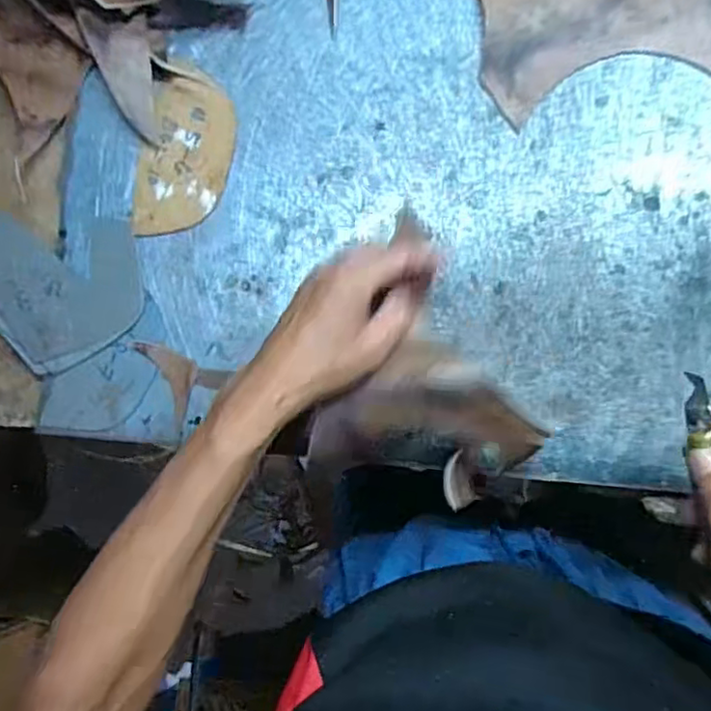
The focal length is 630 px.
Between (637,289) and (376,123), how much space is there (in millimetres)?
221

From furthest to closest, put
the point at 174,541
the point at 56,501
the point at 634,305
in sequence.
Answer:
the point at 56,501, the point at 634,305, the point at 174,541

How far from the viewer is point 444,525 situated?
54.7 centimetres

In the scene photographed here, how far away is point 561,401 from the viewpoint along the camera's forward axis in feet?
1.525

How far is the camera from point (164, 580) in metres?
0.340

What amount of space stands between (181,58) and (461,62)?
0.678 ft

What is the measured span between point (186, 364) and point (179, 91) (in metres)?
0.205

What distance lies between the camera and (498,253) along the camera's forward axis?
47.8 centimetres

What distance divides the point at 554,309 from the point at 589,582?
0.216 meters

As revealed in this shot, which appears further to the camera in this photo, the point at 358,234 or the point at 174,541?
the point at 358,234

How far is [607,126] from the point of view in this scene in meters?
0.477

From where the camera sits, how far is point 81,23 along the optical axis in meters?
0.482

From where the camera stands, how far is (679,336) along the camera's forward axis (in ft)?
1.521

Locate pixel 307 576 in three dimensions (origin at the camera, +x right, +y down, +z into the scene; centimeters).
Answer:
(-4.2, 18.5, 50.5)

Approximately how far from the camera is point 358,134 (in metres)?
0.492

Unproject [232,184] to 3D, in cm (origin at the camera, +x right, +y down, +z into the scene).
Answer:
(-9.6, -12.6, 49.5)

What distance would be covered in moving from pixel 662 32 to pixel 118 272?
1.376 ft

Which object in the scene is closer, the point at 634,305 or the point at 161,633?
the point at 161,633

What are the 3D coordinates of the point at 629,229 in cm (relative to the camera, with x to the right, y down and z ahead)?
(18.8, -8.4, 47.1)

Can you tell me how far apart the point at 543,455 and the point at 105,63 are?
0.430 metres

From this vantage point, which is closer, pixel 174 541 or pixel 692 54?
pixel 174 541

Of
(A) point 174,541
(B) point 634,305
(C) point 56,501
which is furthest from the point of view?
(C) point 56,501

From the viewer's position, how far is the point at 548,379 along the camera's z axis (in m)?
0.467
